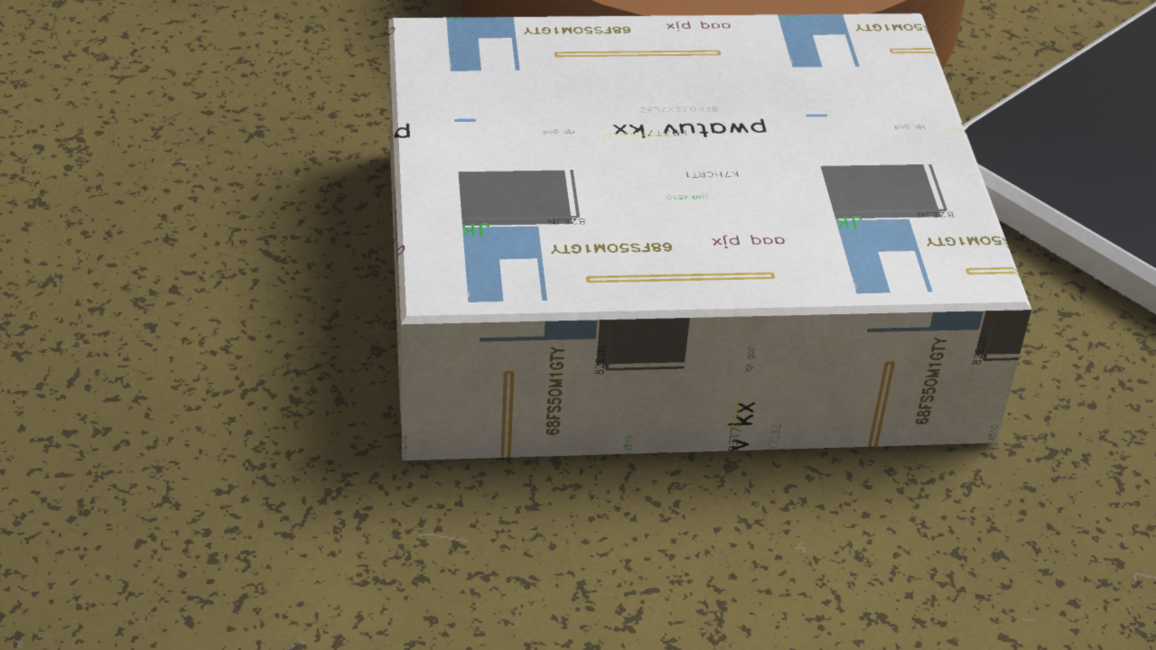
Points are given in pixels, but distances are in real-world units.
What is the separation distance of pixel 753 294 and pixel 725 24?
0.220 feet

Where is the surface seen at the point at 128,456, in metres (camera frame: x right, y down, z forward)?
(-0.065, 0.019, 0.304)

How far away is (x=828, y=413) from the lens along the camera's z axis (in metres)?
0.306

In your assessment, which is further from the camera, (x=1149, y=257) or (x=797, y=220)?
(x=1149, y=257)

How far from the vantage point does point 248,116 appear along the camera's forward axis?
0.366 metres

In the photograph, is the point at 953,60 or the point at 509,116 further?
the point at 953,60

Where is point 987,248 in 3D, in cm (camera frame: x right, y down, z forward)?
(6.0, -1.1, 30.4)

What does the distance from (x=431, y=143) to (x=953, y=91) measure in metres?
0.113

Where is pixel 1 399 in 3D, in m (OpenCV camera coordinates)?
(-0.086, 0.011, 0.311)

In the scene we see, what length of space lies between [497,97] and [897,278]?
2.77 inches

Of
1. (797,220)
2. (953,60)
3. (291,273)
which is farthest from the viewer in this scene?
(953,60)

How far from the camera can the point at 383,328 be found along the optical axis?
327 millimetres

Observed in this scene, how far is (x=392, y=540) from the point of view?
29.4 centimetres

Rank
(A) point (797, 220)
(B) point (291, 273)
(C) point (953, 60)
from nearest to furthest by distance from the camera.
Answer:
(A) point (797, 220)
(B) point (291, 273)
(C) point (953, 60)

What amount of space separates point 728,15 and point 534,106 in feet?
0.137

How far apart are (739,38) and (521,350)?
78 millimetres

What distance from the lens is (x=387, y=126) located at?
0.365 m

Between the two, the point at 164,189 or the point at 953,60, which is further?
the point at 953,60

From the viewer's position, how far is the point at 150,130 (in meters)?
0.361

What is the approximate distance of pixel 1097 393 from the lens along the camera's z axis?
0.324 m

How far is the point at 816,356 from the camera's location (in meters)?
0.298

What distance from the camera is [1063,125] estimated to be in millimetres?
362

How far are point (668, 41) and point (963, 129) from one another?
50 mm
